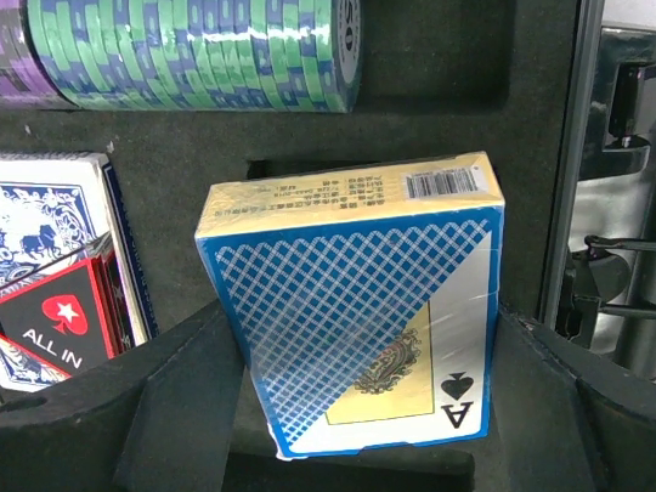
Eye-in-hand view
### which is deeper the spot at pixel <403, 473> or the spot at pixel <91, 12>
Looks like the spot at pixel <403, 473>.

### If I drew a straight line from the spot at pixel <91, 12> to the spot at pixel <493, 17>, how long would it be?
That's roughly 9.4 centimetres.

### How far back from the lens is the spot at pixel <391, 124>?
Around 12.9 centimetres.

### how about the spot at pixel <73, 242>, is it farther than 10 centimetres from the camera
Yes.

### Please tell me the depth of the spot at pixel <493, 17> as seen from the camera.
Roughly 13.1 centimetres.

